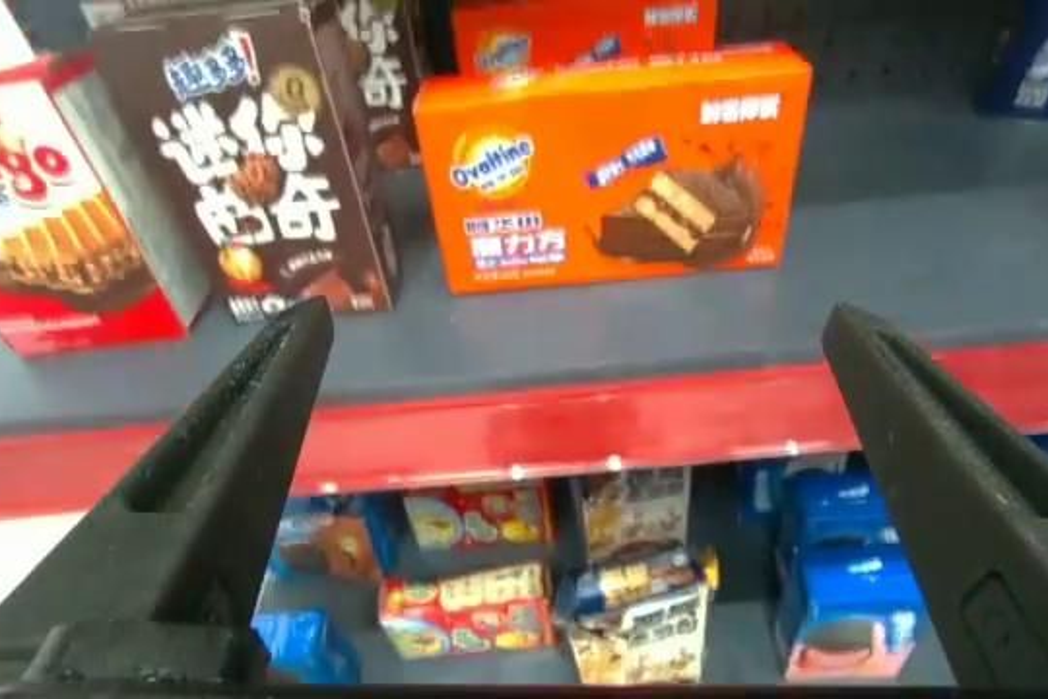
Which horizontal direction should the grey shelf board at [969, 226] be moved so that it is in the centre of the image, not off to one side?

left

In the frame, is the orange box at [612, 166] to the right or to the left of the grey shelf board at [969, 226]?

left

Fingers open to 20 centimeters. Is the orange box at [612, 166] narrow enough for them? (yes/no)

yes

